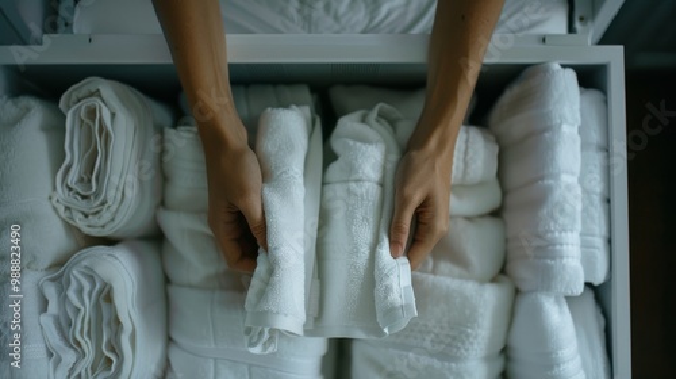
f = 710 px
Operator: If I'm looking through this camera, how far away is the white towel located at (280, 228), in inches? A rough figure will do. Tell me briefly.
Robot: It's roughly 30 inches from the lens.
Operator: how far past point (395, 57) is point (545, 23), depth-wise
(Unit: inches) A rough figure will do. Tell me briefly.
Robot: Roughly 6 inches.
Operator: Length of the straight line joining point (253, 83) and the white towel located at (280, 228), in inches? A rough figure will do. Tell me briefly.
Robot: About 9 inches, straight-line.
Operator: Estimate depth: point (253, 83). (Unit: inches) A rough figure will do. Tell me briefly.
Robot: I'd say 36 inches.
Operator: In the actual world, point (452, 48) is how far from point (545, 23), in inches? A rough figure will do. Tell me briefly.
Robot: Roughly 10 inches.
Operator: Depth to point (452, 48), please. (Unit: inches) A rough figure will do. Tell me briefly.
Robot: Its depth is about 32 inches.
